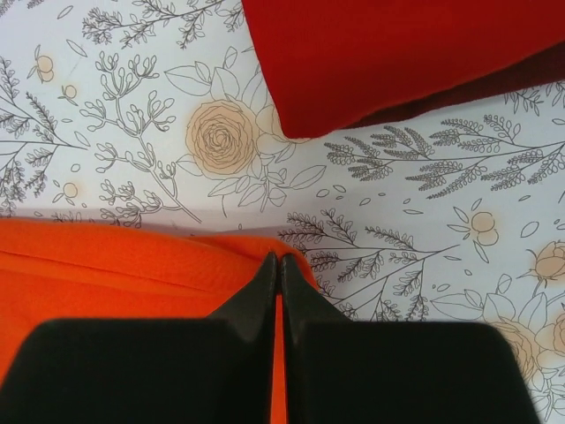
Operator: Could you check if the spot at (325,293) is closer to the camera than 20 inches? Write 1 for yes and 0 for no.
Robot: 1
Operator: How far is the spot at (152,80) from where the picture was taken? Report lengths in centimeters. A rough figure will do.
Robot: approx. 18 centimeters
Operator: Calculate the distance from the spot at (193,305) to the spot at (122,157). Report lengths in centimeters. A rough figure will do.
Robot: approx. 9 centimeters
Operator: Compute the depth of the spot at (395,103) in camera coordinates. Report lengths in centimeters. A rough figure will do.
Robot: approx. 9 centimeters
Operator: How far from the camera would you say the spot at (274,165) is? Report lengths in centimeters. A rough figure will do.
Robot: approx. 18 centimeters
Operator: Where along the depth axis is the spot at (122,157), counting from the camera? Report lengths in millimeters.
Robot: approx. 191 millimeters
